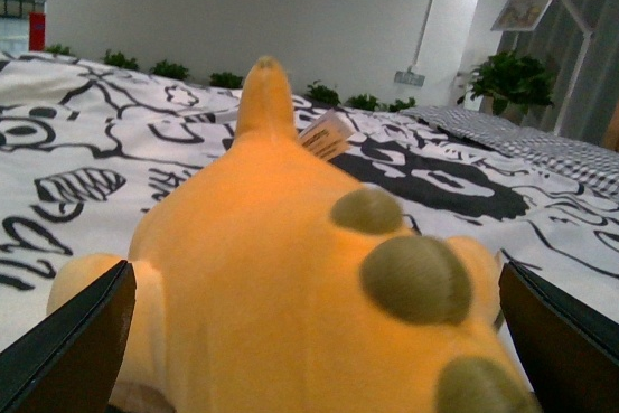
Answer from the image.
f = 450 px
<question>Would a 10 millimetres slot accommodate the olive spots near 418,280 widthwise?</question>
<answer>Nope</answer>
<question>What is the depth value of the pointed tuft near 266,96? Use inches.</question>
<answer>About 9.4 inches</answer>
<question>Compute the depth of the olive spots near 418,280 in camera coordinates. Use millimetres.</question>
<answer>About 83 millimetres</answer>
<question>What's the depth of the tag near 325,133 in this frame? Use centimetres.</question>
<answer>About 25.8 centimetres</answer>
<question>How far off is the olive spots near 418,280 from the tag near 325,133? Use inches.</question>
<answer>About 7.1 inches</answer>
